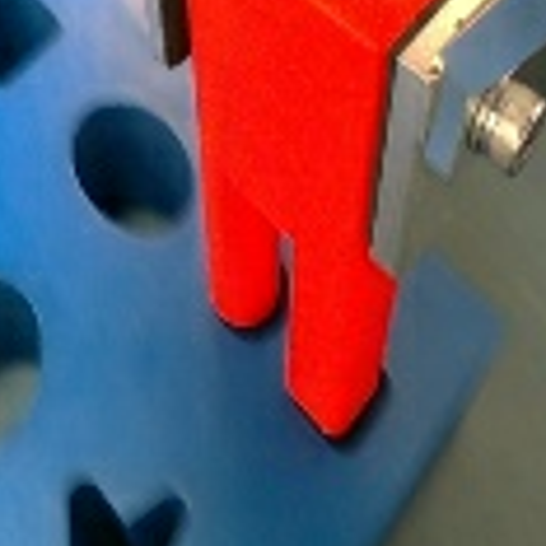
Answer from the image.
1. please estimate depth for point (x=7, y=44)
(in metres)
0.293 metres.
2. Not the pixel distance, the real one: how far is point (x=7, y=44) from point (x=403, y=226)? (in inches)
8.7 inches.
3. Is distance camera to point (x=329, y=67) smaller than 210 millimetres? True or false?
True.
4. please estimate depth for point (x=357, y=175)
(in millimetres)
127 millimetres.
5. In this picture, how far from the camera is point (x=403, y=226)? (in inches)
5.0 inches.
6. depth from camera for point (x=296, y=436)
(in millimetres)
200 millimetres.
